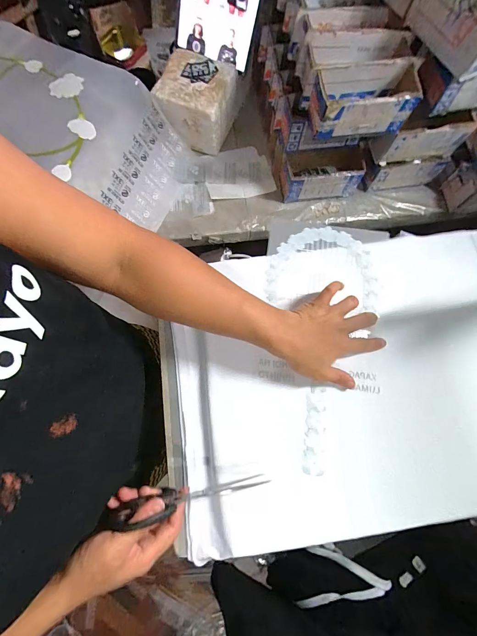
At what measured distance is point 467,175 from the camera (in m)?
0.61

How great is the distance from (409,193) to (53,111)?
724mm

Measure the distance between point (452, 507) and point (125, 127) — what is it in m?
0.78

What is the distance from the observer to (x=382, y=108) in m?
0.46

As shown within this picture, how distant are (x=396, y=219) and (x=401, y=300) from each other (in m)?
0.30

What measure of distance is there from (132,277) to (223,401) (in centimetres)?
21.8

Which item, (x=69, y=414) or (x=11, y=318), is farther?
(x=69, y=414)

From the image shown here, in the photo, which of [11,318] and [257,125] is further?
[257,125]

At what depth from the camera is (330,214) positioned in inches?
25.64

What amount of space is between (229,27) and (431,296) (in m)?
0.64

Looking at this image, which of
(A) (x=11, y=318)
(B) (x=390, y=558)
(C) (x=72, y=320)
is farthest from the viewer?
(B) (x=390, y=558)

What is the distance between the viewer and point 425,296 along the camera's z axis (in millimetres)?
464

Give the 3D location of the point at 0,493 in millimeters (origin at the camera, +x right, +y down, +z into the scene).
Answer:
(-158, 116, 196)

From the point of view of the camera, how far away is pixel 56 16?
0.52m

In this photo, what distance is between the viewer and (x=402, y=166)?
0.60 meters

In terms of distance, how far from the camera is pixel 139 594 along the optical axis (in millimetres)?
1056

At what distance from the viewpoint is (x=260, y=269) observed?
46.8 cm

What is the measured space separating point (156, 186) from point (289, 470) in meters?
0.58

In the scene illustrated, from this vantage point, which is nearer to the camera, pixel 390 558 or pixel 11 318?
pixel 11 318

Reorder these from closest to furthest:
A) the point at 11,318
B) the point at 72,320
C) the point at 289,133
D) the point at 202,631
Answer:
the point at 11,318, the point at 72,320, the point at 289,133, the point at 202,631

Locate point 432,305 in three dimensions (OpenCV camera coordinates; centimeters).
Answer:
(30.3, -1.9, 46.2)

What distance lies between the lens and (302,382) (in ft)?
1.39

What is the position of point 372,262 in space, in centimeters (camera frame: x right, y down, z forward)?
(21.6, -8.9, 47.8)
